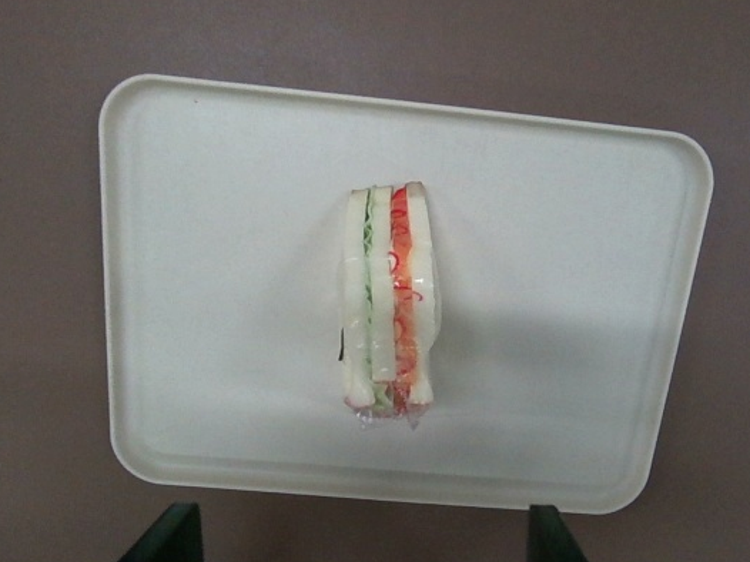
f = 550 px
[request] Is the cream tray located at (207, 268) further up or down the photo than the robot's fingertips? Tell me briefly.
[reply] The cream tray located at (207, 268) is further up in the photo.
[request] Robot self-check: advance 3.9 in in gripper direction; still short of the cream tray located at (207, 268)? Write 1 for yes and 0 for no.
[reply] 1
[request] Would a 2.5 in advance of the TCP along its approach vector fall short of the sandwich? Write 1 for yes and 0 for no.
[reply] 1
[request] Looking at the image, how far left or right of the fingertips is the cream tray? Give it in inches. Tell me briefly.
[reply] 4.6 in left, approximately.
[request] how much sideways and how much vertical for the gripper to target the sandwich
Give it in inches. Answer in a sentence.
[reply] Shift 0.1 in right and 1.7 in up.
